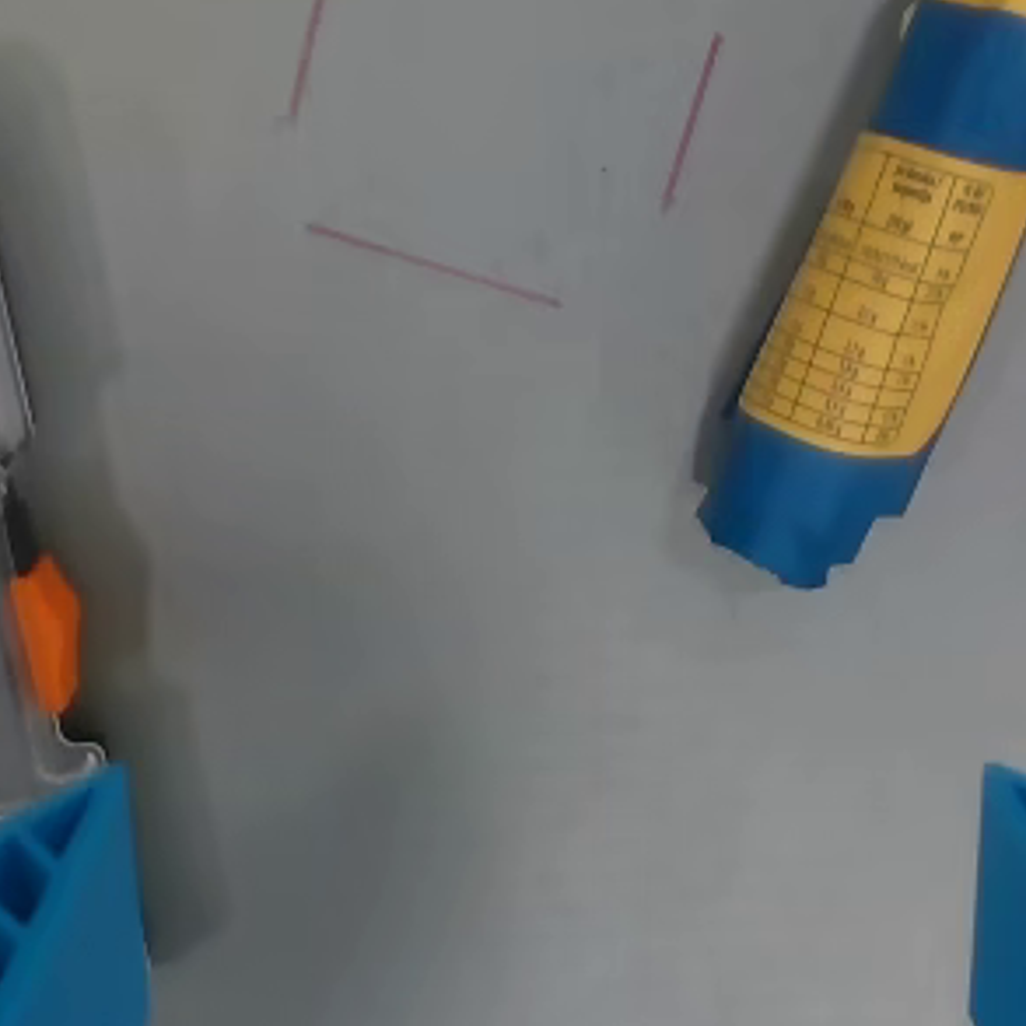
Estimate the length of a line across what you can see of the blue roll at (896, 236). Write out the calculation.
Actual size ≈ 3.2 cm
Endpoints: (829, 206), (1008, 286)
Apparent size = sqrt((1008 - 829)^2 + (286 - 206)^2) = 196 px
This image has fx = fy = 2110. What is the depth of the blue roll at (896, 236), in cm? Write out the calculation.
Depth = focal length * actual size / apparent size = 2110 * 3.2 / 196 = 34.4 cm
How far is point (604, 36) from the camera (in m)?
0.351
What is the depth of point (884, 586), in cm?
39.2
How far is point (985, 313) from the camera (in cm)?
34.6
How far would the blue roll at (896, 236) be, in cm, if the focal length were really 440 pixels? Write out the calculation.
Depth = focal length * actual size / apparent size = 440 * 3.2 / 196 = 7.2 cm
